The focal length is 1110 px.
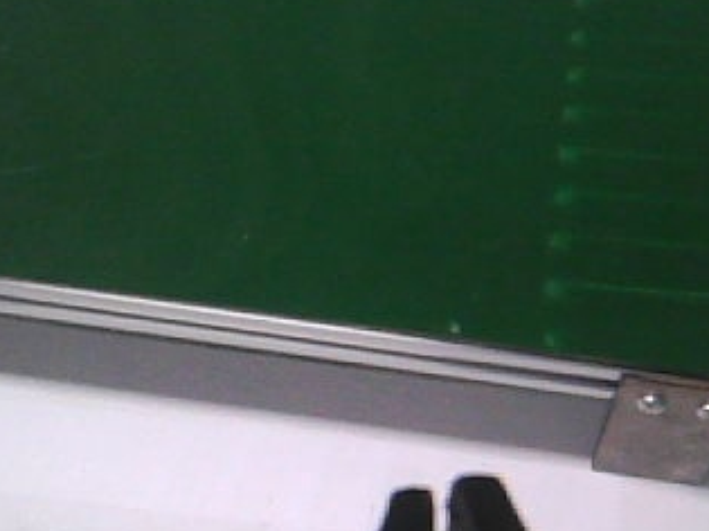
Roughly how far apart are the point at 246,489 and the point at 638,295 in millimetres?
136

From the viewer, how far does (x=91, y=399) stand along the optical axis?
0.364 metres

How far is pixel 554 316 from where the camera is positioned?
0.959 feet

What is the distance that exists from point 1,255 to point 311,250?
3.28 inches

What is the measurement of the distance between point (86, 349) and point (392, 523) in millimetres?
285

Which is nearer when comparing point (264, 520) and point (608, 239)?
point (608, 239)

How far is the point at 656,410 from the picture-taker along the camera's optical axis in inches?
11.58

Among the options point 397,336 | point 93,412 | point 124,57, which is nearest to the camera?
point 397,336

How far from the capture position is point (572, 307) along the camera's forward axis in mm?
294

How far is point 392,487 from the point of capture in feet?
1.132

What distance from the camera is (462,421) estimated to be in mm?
353

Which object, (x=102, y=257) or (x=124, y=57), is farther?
(x=124, y=57)

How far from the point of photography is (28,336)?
375mm

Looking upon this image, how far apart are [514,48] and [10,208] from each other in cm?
15.4

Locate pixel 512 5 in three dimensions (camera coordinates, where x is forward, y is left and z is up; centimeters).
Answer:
(34.5, -4.9, 8.1)

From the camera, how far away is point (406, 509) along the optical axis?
10.6 centimetres

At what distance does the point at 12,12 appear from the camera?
0.350 m

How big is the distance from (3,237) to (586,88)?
6.76 inches

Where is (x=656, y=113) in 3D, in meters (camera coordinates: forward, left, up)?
(0.323, -0.089, 0.045)

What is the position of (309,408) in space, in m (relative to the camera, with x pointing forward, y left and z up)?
(0.359, 0.014, -0.046)

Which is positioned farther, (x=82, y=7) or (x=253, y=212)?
(x=82, y=7)

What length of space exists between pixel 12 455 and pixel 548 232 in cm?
18.1

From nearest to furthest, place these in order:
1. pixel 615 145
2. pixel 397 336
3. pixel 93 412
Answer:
pixel 397 336, pixel 615 145, pixel 93 412
